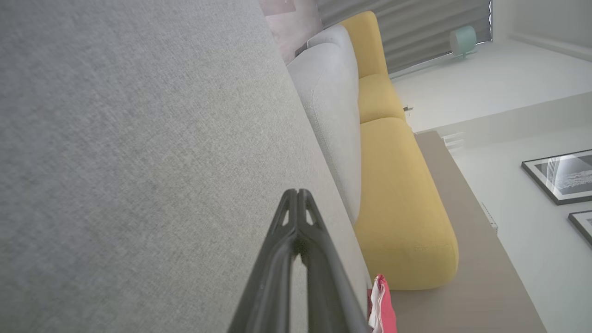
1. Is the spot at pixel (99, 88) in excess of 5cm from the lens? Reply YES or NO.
YES
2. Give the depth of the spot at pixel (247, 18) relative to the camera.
27.2cm
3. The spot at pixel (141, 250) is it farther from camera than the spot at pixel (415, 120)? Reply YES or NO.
NO
